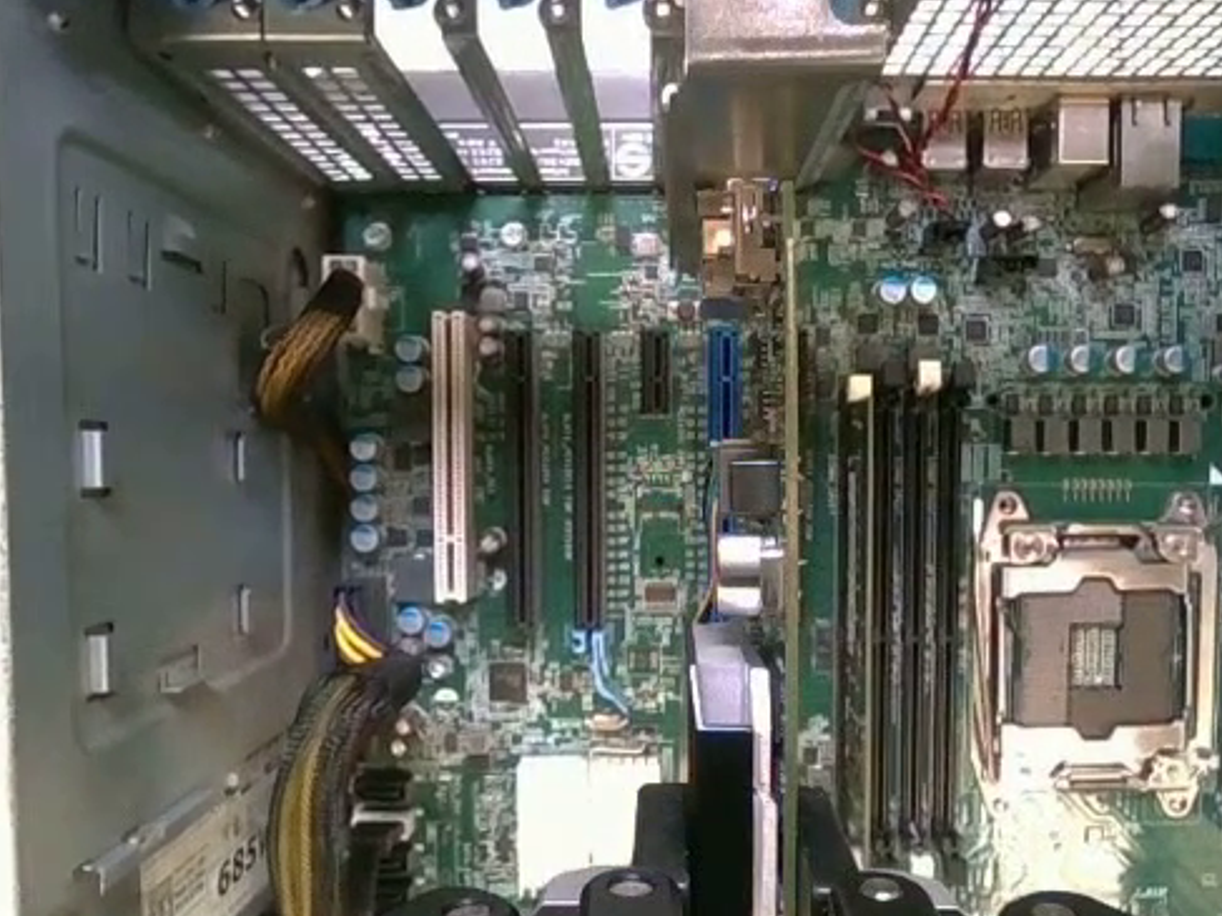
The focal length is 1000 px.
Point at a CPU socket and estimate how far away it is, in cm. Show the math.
Location: (1095, 613)
Opposite edges: (1093, 788), (1097, 524)
Size in pixels = √((1097 − 1093)² + (788 − 524)²) = 264 px
True size ≈ 8.2 cm
Depth = focal length × true size / size in pixels = 1000 × 8.2 / 264 = 31.1 cm
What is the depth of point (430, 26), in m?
0.192
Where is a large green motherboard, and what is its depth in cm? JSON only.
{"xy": [1090, 352], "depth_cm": 29.5}
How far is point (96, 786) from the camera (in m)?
0.186
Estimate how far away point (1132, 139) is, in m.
0.270
